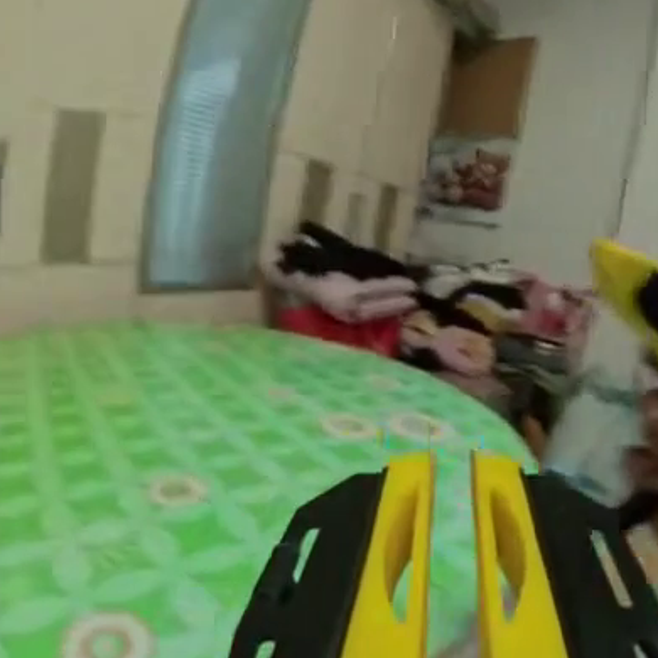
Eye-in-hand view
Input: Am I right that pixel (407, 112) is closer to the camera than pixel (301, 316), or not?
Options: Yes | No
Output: No
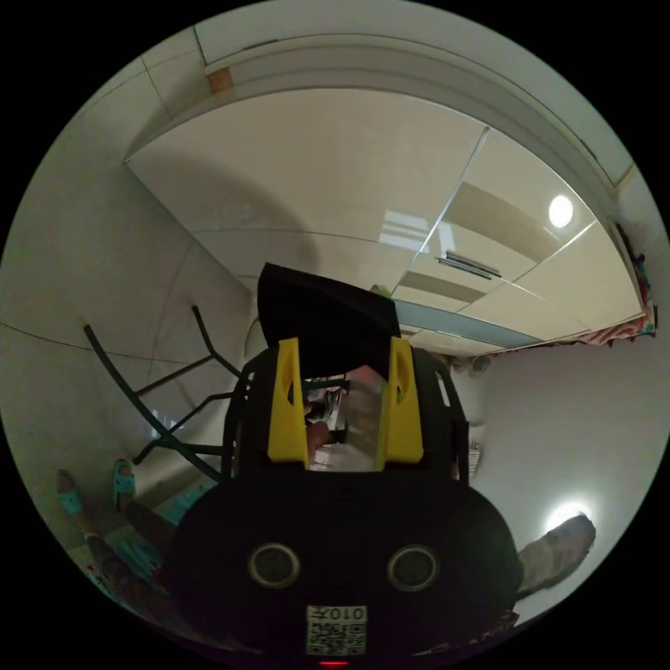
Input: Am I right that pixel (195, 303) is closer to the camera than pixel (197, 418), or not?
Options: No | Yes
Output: Yes
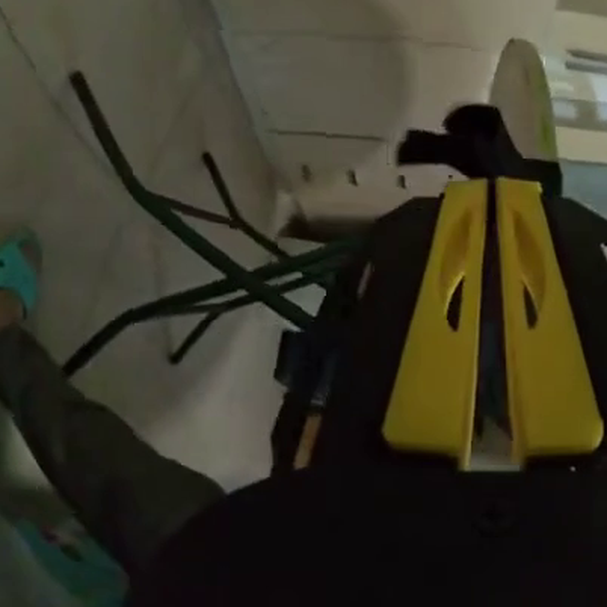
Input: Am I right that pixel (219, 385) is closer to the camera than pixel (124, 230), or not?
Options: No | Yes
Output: No
